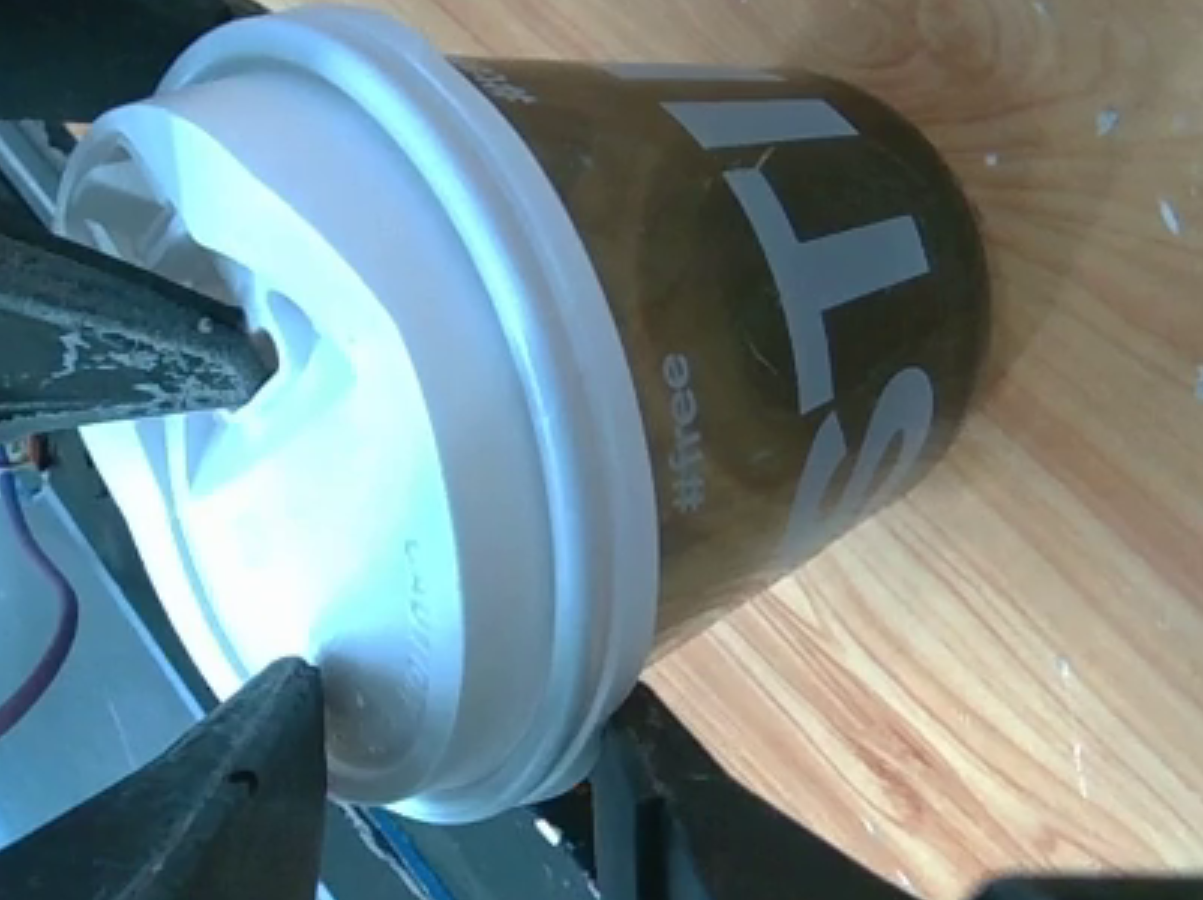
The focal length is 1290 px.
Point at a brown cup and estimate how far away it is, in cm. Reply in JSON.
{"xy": [760, 196], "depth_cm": 14.0}
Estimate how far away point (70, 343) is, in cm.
13.1
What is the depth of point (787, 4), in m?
0.19
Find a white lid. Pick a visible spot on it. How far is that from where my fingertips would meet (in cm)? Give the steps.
Where the fingertips would meet: at (460, 692), depth ~ 14.9 cm
White lid: at (397, 526), depth ~ 11.7 cm
Forward = object depth - fingertip depth = 11.7 - 14.9 = -3.2 cm
Right of the fingertips ~ -0.4 cm
Down from the fingertips ~ -1.9 cm
Distance = sqrt(forward**2 + right**2 + down**2) = sqrt((-3.2)**2 + (-0.4)**2 + (-1.9)**2) = 3.7 cm
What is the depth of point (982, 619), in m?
0.20
